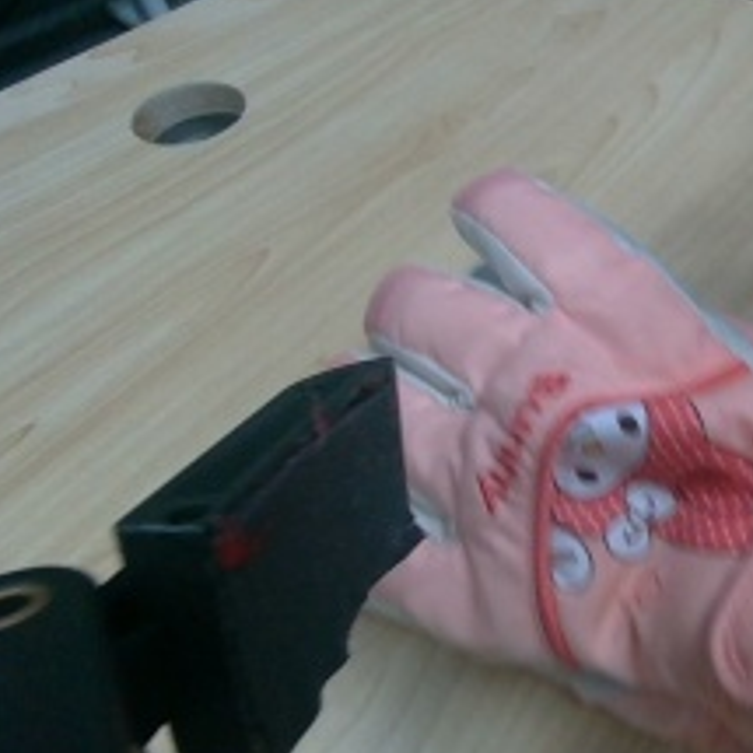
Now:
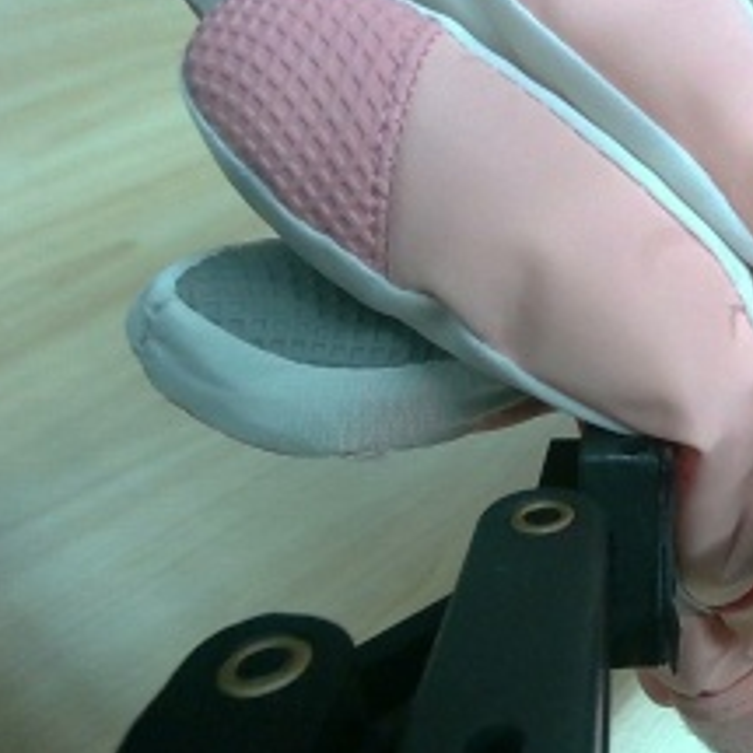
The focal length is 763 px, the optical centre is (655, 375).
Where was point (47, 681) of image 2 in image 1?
out of view
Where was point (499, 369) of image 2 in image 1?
moved
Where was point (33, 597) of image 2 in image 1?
out of view
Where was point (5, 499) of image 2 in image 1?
out of view
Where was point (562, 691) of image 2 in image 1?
on the gripper
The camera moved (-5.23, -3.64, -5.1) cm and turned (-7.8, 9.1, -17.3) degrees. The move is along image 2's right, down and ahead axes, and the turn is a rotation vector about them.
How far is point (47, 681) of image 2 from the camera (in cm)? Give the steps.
Match in image 1: out of view, so can't triangulate
Depth ≈ 20.2 cm
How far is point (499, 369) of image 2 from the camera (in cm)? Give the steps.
Match in image 1: it moved, so can't triangulate
Depth ≈ 8.0 cm
